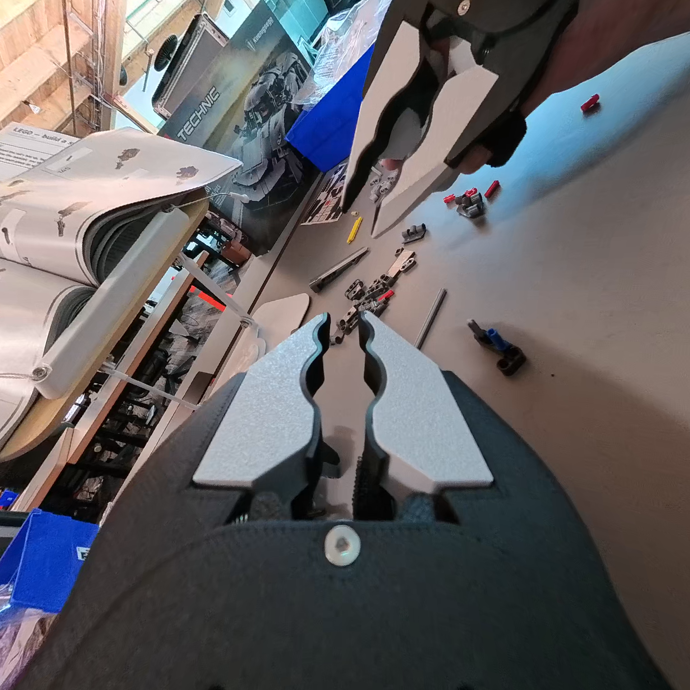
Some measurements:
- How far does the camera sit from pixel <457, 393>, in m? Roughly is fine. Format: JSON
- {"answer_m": 0.09}
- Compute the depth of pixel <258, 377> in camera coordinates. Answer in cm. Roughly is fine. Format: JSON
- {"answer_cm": 9}
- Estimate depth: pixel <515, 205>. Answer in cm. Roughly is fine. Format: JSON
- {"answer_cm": 22}
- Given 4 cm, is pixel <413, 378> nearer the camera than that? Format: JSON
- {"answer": false}
